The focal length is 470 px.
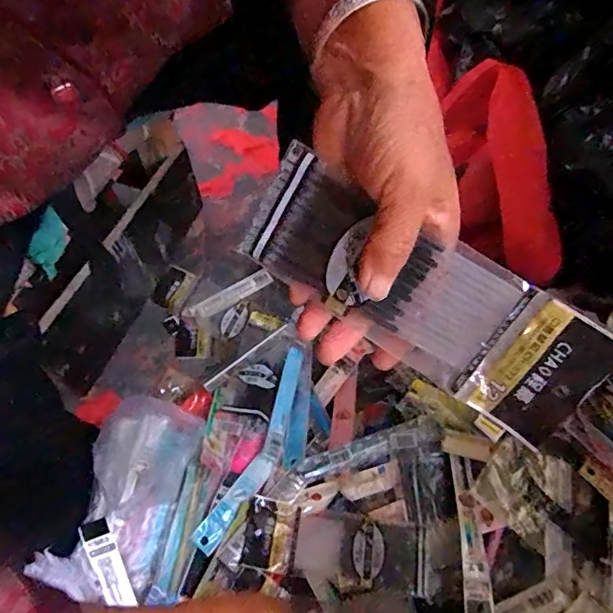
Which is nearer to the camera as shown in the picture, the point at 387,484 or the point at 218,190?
the point at 387,484

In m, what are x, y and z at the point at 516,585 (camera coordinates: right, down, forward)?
(0.194, 0.258, 0.423)

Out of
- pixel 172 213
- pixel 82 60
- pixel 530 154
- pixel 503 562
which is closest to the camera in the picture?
pixel 82 60

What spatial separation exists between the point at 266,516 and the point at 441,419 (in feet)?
0.683

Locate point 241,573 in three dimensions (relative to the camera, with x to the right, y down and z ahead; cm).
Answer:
(-6.2, 25.1, 43.0)

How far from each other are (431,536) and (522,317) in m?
0.335

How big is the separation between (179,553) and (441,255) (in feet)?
1.220

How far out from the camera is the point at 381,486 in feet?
1.594

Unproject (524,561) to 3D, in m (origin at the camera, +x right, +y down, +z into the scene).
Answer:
(0.205, 0.239, 0.431)

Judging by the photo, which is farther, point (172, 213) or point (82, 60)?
point (172, 213)

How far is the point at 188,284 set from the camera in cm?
63.7

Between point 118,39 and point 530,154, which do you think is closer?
point 118,39

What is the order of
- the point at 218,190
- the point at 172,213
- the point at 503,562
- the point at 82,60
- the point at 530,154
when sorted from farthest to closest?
the point at 218,190, the point at 172,213, the point at 530,154, the point at 503,562, the point at 82,60

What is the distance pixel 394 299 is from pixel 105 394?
1.504ft

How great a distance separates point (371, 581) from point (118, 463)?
259mm

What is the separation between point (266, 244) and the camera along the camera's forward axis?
24.4cm

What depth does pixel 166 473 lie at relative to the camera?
0.417 m

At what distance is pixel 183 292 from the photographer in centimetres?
63.5

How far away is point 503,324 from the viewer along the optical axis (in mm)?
216

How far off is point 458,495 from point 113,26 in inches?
18.44

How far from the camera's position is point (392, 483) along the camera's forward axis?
48.6 centimetres

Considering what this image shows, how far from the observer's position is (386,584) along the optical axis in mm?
429

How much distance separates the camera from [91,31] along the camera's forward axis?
0.203m
